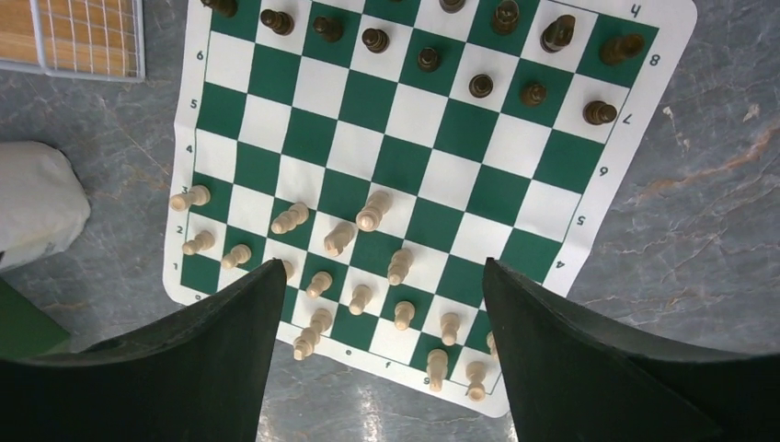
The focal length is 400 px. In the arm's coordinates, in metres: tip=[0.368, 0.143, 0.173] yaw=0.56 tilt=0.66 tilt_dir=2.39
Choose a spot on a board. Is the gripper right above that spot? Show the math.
Board: at (317, 123)
Going straight down, the gripper lands at: (425, 193)
Gap right in the image ≈ -0.082 m
Gap up in the image ≈ 0.052 m
Image right, in the arm's axes = (cos(yaw), sin(yaw)) = (cos(0.56), sin(0.56)) = (0.847, 0.531)
Image up, in the arm's axes = (-sin(yaw), cos(yaw)) = (-0.531, 0.847)
Move = gap right × image right + gap up × image up = -0.082 × (0.847, 0.531) + 0.052 × (-0.531, 0.847) = (-0.097, 0.001) m
Goal = tip + move = (0.368, 0.143) + (-0.097, 0.001) = (0.271, 0.144) m
Distance to move = √((-0.097)² + 0.001²) = 0.097 m
Lined up (within 0.02 m)? 0.097 ≥ 0.02, so no
